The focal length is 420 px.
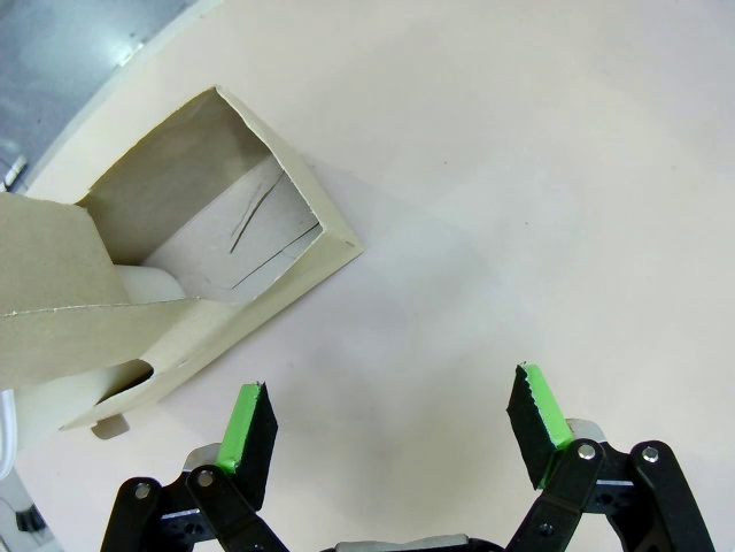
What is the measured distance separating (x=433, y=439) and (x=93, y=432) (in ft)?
0.859

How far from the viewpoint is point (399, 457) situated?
23.4 centimetres

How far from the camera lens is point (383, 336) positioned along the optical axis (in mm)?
240

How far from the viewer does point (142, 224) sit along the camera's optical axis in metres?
0.227

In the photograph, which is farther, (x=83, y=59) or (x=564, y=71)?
(x=83, y=59)

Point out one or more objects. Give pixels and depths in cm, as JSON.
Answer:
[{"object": "carrier", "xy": [173, 190], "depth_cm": 21.8}]

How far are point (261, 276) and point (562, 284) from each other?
182 mm

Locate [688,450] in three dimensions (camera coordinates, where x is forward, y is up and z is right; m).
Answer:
(0.205, -0.114, 0.217)

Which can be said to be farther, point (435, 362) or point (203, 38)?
point (203, 38)

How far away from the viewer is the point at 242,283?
0.254m

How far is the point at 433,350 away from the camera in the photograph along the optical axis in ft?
0.772

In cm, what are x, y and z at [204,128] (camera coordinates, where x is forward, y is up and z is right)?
(18.6, 7.6, -8.0)

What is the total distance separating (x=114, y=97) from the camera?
0.282m

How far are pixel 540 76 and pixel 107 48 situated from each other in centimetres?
191.3

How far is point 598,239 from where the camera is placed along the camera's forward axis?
0.224m

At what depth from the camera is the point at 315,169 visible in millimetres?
252

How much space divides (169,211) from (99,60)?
1810 millimetres

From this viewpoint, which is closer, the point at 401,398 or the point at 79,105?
the point at 401,398
